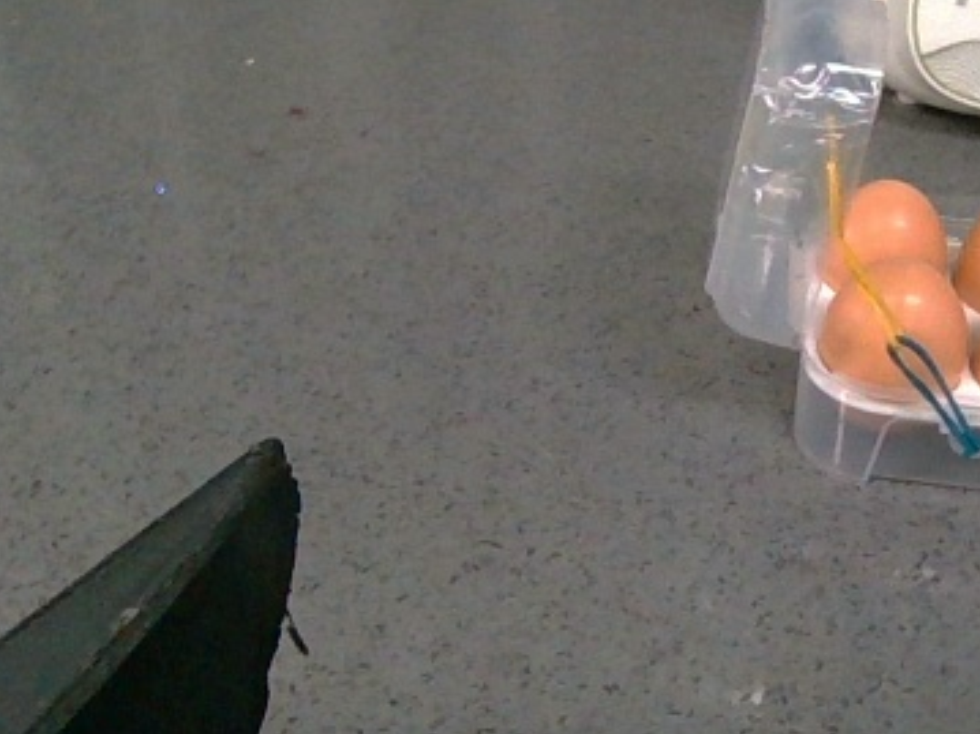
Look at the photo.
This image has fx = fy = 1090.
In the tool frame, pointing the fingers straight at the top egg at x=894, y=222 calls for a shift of 7.0cm right and 9.2cm down.
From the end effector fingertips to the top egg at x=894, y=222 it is 25.0cm.
